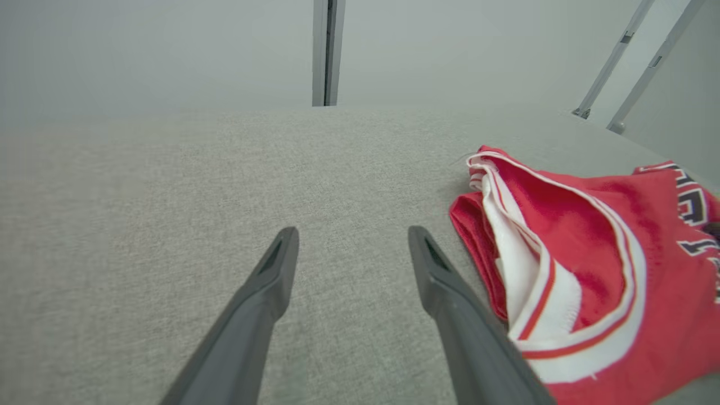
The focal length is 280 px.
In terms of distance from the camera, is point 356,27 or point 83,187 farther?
point 356,27

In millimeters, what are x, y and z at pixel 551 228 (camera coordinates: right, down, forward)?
(134, 9, 190)

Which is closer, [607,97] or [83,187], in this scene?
[83,187]

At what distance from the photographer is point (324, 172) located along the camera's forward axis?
230 millimetres

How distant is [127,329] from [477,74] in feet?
2.96

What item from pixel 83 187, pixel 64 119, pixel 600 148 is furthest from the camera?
pixel 64 119

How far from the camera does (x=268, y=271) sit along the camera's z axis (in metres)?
0.08

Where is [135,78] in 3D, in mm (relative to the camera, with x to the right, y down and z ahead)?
(-404, -248, 482)

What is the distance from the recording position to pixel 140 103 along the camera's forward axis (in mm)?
508

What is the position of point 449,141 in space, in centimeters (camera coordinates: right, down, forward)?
(10.1, -8.3, 30.9)

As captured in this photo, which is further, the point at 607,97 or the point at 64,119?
the point at 607,97

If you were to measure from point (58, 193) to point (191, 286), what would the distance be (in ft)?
0.46

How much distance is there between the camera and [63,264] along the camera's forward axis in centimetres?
14.2

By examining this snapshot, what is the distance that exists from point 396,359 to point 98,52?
0.65 m

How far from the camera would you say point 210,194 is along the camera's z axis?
195 mm

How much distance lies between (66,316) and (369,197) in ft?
0.59

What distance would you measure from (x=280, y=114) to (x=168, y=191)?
0.17 m

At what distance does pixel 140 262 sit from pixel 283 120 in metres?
0.21

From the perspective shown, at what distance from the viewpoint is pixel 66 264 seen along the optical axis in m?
0.14

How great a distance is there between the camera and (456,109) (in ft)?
1.35

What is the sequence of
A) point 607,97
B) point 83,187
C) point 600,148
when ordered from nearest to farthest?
point 83,187 < point 600,148 < point 607,97

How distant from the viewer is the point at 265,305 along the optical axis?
0.07 m

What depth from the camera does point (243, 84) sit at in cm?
56.3
